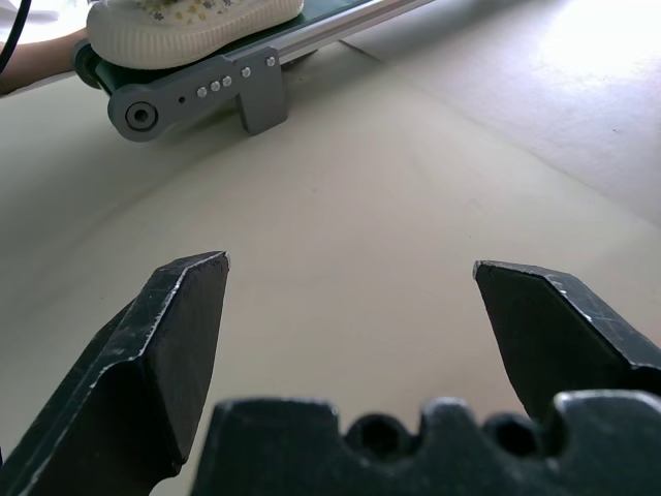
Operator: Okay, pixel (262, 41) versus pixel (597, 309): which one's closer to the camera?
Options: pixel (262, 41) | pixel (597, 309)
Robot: pixel (597, 309)
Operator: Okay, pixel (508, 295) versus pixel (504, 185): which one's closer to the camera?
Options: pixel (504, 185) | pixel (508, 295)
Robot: pixel (508, 295)
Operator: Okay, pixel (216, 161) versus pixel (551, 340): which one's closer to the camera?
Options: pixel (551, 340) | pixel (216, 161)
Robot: pixel (551, 340)
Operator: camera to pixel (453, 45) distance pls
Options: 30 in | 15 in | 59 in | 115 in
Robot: 15 in
